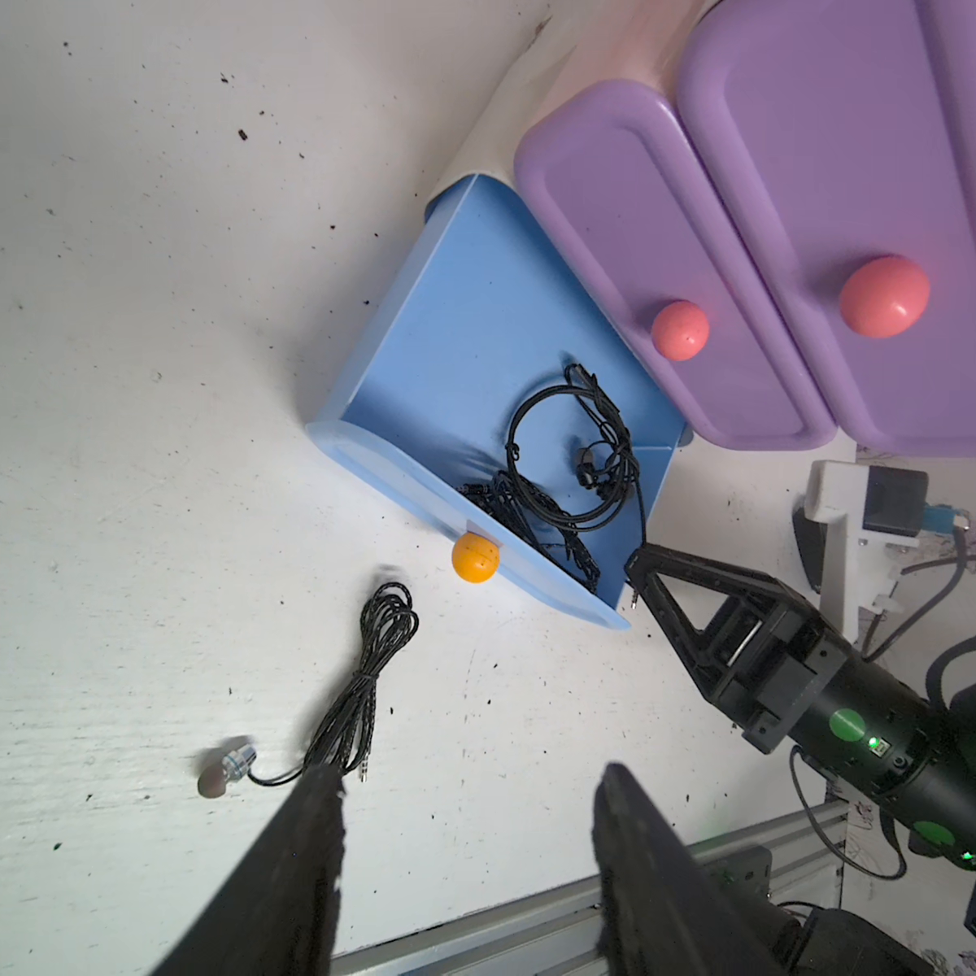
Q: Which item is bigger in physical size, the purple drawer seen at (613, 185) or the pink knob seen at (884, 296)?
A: the purple drawer
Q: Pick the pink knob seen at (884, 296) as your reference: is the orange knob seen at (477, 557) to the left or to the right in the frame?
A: left
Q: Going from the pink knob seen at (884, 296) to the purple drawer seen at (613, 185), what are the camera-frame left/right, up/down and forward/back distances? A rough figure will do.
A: left by 76 millimeters, up by 45 millimeters, forward by 27 millimeters
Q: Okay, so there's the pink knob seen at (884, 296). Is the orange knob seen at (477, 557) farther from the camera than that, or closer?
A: farther
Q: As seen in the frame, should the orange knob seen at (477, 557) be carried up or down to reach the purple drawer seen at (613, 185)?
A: up
